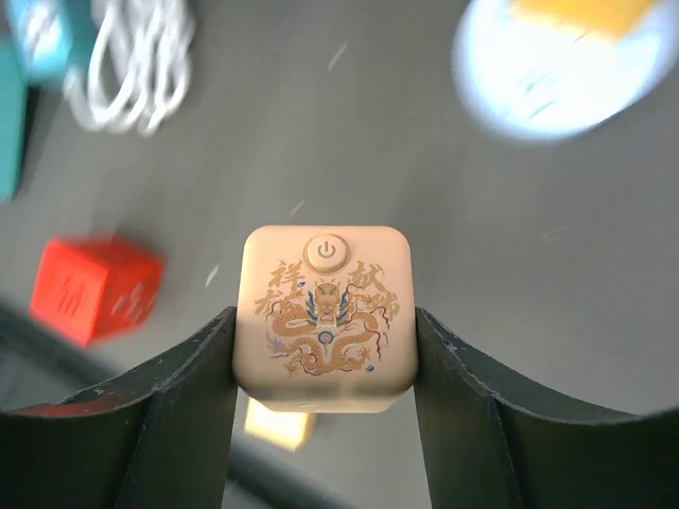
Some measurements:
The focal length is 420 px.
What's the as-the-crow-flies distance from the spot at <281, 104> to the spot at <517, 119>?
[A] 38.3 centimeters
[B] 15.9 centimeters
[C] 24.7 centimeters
[B] 15.9 centimeters
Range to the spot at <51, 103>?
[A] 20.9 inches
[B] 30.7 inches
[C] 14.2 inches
[C] 14.2 inches
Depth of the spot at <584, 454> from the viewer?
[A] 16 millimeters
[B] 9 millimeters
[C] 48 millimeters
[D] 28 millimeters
[C] 48 millimeters
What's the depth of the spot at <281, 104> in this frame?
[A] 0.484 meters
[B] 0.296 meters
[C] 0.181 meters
[B] 0.296 meters
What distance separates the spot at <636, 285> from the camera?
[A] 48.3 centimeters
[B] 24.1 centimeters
[B] 24.1 centimeters
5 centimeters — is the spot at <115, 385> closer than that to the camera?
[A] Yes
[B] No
[B] No
